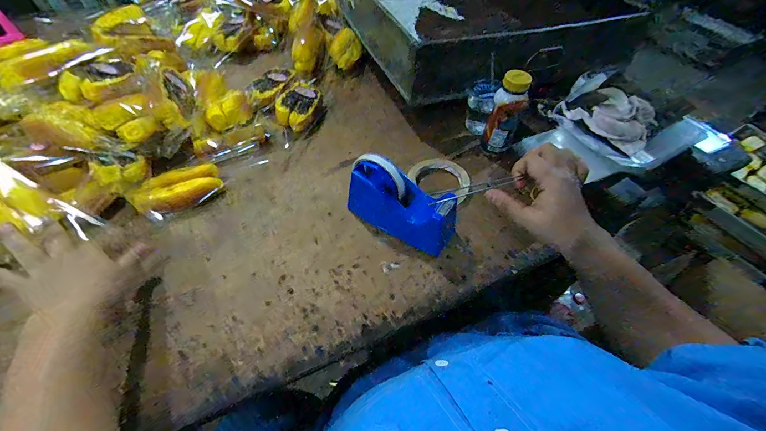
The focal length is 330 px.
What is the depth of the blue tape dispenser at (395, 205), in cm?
45.2
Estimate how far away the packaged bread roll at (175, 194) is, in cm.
50.2
